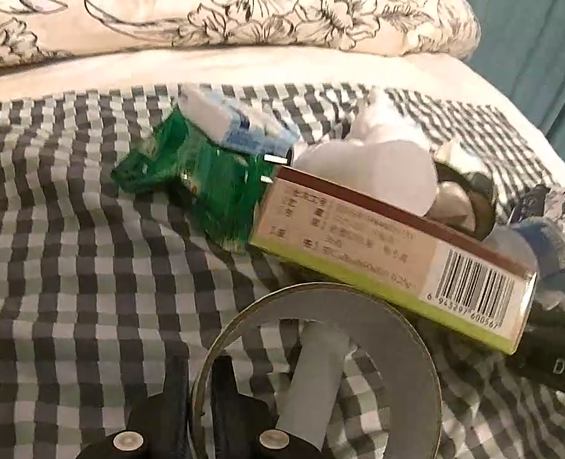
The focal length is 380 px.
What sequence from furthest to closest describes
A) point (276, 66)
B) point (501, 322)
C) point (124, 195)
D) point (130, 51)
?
point (276, 66) > point (130, 51) > point (124, 195) > point (501, 322)

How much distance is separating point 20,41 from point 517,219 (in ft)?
1.487

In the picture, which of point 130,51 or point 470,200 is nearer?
point 470,200

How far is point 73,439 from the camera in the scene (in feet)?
0.361

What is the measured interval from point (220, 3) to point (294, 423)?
353 mm

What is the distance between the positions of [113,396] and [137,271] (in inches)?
2.49

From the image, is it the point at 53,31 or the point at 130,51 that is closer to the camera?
the point at 53,31

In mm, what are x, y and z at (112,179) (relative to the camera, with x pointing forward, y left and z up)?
(189, 90, 29)

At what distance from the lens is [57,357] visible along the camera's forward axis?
13.0cm

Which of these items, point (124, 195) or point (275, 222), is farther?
point (124, 195)

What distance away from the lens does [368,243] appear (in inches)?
4.76

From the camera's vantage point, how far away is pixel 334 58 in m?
0.419

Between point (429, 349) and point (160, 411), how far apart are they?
15.6 cm

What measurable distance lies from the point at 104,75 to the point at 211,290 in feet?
0.775

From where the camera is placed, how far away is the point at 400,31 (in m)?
0.453

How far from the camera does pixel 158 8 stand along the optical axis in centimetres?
29.7

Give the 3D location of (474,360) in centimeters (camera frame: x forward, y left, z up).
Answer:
(18.9, -11.4, -6.9)

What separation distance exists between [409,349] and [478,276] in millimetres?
35

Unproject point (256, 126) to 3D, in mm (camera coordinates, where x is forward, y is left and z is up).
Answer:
(218, 13, 60)

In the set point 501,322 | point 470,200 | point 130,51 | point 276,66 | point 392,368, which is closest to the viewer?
point 501,322

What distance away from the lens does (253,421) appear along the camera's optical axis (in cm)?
8.2

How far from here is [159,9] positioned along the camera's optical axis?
0.297 m

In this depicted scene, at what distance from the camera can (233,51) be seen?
37.0 centimetres
